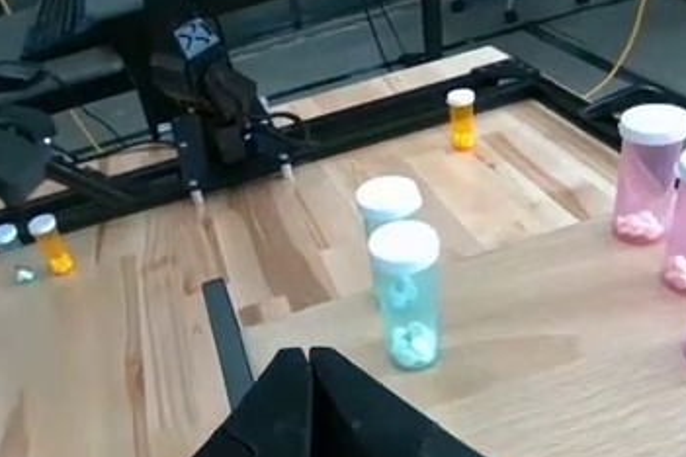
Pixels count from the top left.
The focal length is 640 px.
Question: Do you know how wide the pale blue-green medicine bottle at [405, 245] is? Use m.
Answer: 0.02 m

